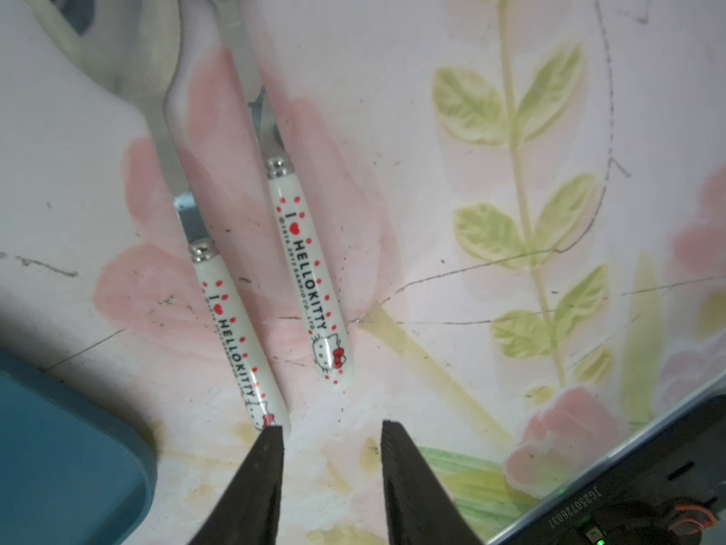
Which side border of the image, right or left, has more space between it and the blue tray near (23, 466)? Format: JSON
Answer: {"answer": "right"}
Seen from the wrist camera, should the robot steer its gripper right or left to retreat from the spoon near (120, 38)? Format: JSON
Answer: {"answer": "right"}
